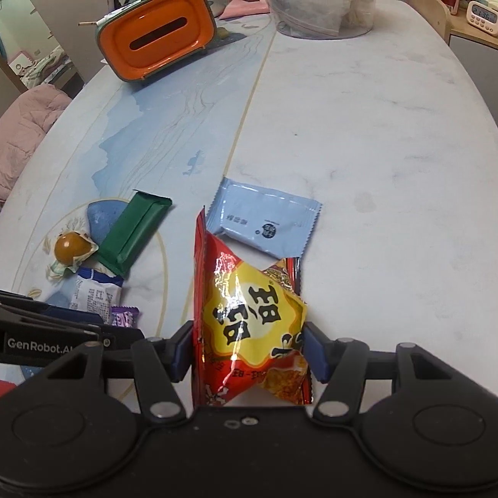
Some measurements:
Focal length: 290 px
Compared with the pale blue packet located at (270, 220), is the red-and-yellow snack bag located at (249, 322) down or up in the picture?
down
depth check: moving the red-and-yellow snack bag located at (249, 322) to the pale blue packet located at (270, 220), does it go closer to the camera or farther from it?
farther
